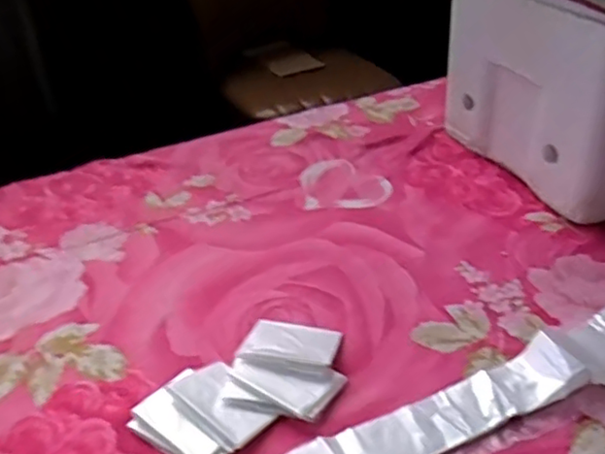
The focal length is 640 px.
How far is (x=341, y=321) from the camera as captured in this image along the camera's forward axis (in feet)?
2.050

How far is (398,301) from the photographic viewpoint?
0.642 metres

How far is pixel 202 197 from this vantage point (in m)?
0.811

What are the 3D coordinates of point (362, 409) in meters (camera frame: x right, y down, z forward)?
(0.052, 0.157, 0.553)

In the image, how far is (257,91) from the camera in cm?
153.8

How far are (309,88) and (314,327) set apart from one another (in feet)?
3.203

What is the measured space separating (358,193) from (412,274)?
0.164 meters

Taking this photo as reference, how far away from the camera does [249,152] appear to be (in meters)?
0.898

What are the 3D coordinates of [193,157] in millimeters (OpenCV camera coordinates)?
(-151, -97, 893)

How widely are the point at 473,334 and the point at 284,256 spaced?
0.736ft

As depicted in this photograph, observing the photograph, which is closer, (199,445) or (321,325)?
(199,445)

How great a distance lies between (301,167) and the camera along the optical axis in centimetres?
86.5

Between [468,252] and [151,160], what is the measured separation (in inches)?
17.85

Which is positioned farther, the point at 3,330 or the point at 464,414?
the point at 3,330

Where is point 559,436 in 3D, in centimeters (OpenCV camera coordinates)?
(20.7, 16.8, 51.3)

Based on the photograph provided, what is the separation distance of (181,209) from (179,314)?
0.184 metres

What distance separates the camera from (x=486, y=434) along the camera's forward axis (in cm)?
51.4

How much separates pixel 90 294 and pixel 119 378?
0.127 metres

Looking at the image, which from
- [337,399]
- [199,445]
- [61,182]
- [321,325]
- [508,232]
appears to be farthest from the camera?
[61,182]

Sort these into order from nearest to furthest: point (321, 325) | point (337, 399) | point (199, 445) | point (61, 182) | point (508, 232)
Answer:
point (199, 445) → point (337, 399) → point (321, 325) → point (508, 232) → point (61, 182)

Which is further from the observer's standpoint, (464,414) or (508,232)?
(508,232)

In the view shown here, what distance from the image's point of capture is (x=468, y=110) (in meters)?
0.838

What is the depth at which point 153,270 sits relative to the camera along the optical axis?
0.705 m
